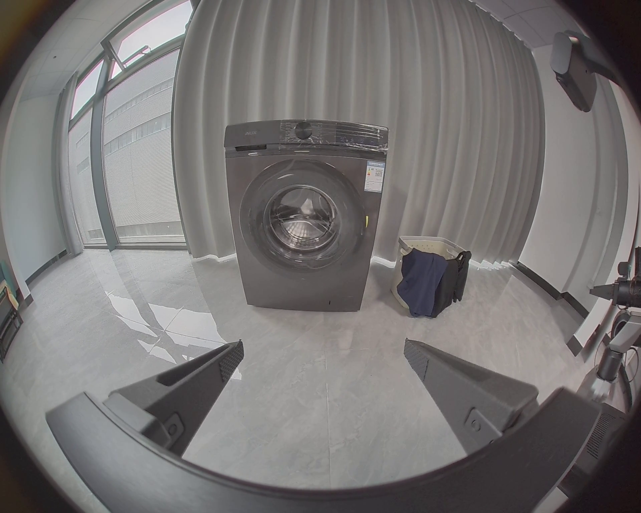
<question>Which is further into the scene, the beige laundry basket @ x=430, y=246 or the dark grey front-loading washing machine @ x=304, y=214? Answer in a sentence.</question>
<answer>Between the dark grey front-loading washing machine @ x=304, y=214 and the beige laundry basket @ x=430, y=246, the one that lies farther from the camera is the beige laundry basket.</answer>
<question>Which is further into the scene, pixel x=344, y=395 or the navy garment @ x=422, y=281? Answer in a sentence.</question>
<answer>Between the navy garment @ x=422, y=281 and pixel x=344, y=395, the one that lies farther from the camera is the navy garment @ x=422, y=281.</answer>
<question>Which is further into the scene, pixel x=453, y=138 or pixel x=239, y=128? Answer in a sentence.</question>
<answer>Between pixel x=239, y=128 and pixel x=453, y=138, the one that lies farther from the camera is pixel x=453, y=138.</answer>
<question>Which is further into the scene, pixel x=241, y=127 or pixel x=210, y=324? Answer in a sentence.</question>
<answer>Between pixel x=210, y=324 and pixel x=241, y=127, the one that lies farther from the camera is pixel x=210, y=324.</answer>
<question>Are the camera and pixel x=290, y=173 less than 110 cm apart?</question>
<answer>yes</answer>
<question>how far away is pixel x=245, y=388 from the camera in this shot
Use centimeters. Tell me briefly.</question>
<answer>The photo places pixel x=245, y=388 at a depth of 50.2 cm.</answer>
